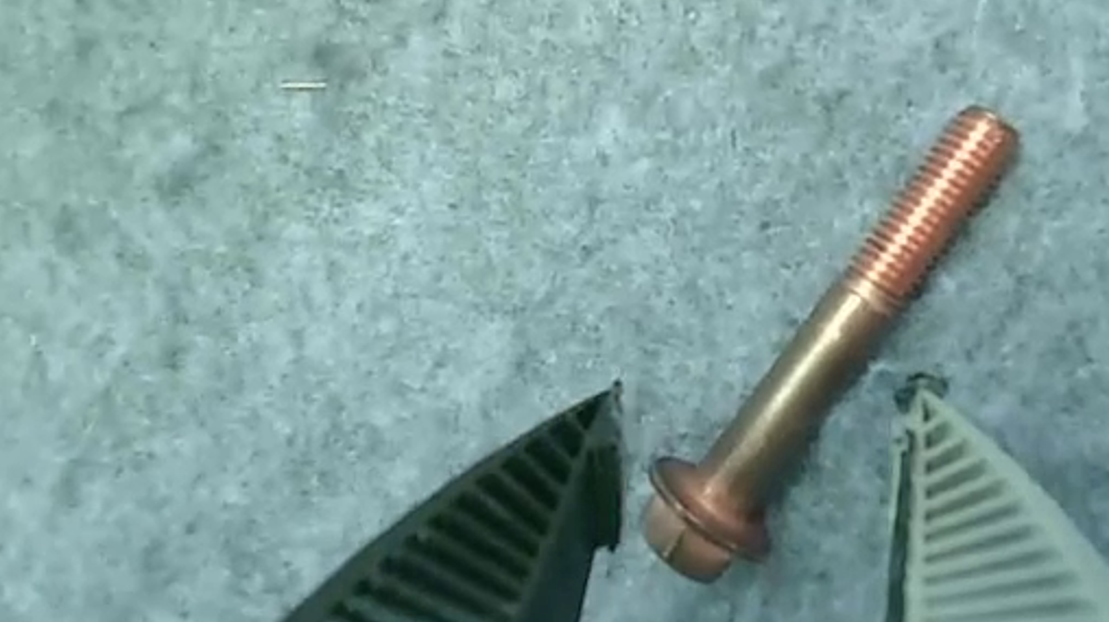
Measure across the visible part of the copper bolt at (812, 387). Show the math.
Real size ~ 7.4 cm
Edges: (664, 559), (1014, 154)
Size in the image = sqrt((1014 - 664)**2 + (559 - 154)**2) = 535 px
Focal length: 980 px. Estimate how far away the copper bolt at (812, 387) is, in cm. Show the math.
Distance from the camera = focal length * real size / size in the image = 980 * 7.4 / 535 = 13.6 cm
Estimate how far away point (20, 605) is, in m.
0.179
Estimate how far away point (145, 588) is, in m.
0.173
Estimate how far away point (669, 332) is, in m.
0.149
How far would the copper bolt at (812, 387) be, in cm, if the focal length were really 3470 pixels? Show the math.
Distance from the camera = focal length * real size / size in the image = 3470 * 7.4 / 535 = 48.0 cm
